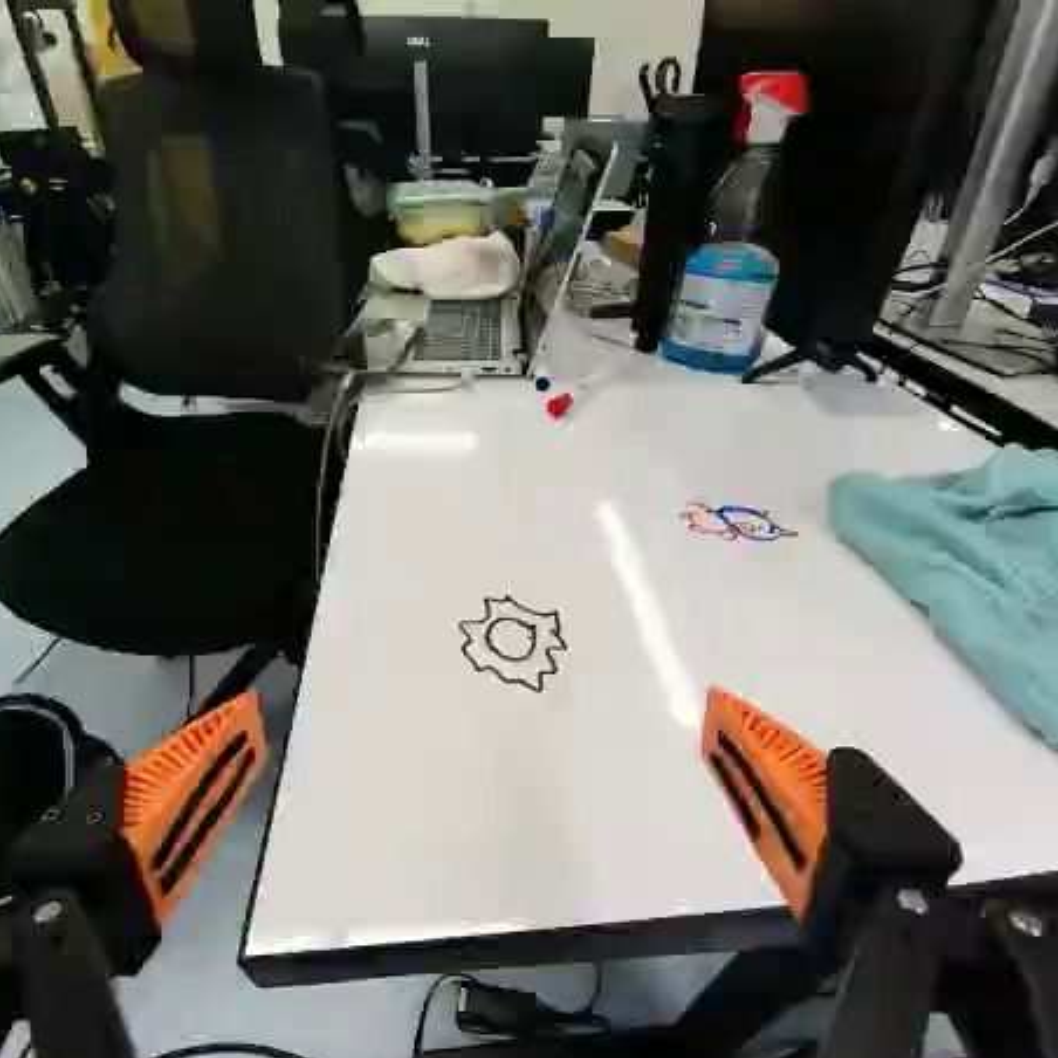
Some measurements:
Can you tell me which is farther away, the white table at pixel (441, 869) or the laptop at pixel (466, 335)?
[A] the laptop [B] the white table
[A]
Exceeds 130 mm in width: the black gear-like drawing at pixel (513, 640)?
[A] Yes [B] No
[B]
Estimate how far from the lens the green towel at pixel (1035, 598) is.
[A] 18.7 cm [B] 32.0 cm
[B]
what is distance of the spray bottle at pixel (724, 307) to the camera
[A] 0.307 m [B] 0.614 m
[B]
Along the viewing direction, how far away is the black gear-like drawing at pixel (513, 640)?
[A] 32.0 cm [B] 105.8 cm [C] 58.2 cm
[A]
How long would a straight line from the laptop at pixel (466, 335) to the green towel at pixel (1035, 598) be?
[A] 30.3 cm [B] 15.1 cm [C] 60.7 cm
[C]
